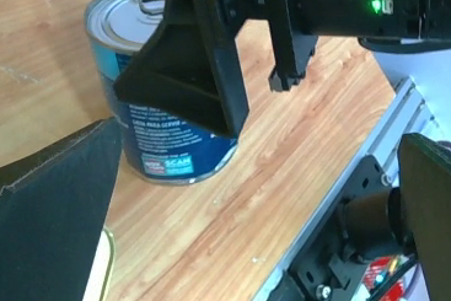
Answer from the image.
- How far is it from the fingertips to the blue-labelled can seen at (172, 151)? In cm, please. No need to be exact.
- approximately 15 centimetres
